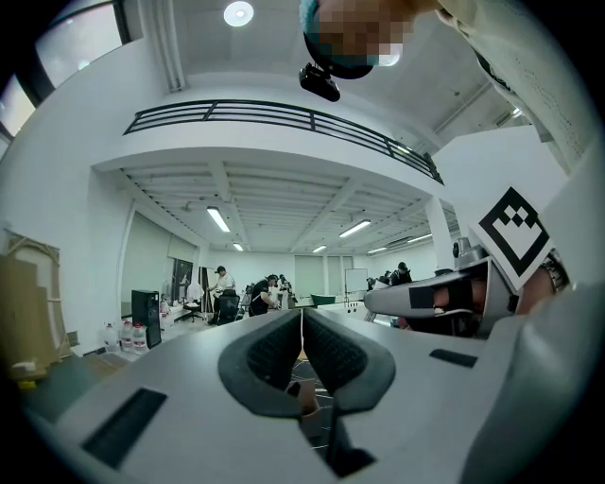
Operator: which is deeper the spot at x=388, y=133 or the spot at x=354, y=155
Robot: spot at x=388, y=133
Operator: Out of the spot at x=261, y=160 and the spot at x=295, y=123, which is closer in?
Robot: spot at x=261, y=160
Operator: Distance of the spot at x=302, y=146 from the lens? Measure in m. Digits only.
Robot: 1.4
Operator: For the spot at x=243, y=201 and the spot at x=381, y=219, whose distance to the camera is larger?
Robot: spot at x=381, y=219
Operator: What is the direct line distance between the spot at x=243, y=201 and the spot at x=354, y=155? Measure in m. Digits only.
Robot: 2.1
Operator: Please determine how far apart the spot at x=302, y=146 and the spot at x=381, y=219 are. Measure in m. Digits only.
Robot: 2.6
